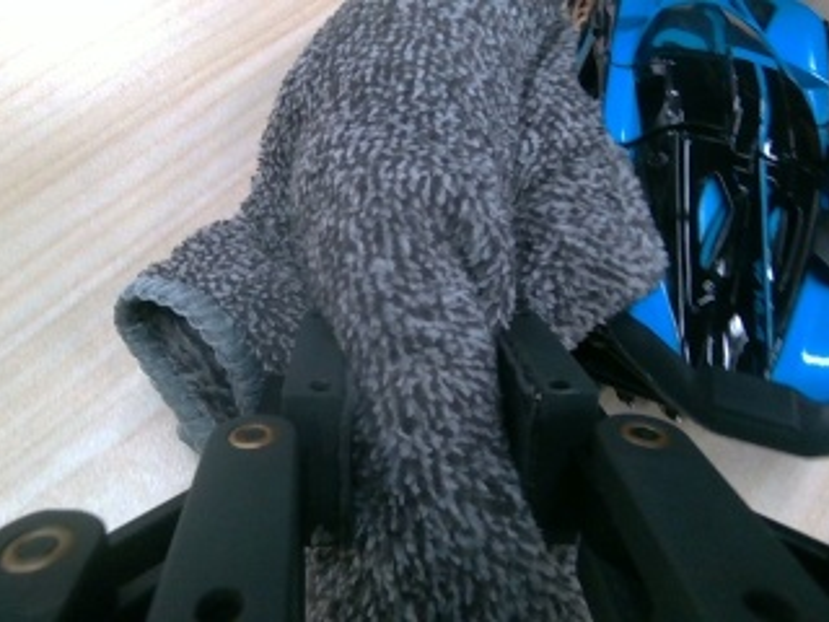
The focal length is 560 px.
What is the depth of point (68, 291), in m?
0.126
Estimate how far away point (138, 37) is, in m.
0.151
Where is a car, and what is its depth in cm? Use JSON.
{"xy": [747, 195], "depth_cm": 11.8}
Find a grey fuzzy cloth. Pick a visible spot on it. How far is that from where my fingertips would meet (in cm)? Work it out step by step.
Where the fingertips would meet: at (414, 343), depth ≈ 11.2 cm
Grey fuzzy cloth: at (436, 195), depth ≈ 8.0 cm
Ahead = object depth - fingertip depth = 8.0 - 11.2 = -3.2 cm
Right of the fingertips ≈ 0.0 cm
Down from the fingertips ≈ -2.3 cm
Distance = √(ahead² + right² + down²) = √((-3.2)² + 0.0² + (-2.3)²) = 3.9 cm
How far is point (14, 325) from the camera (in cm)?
12.2
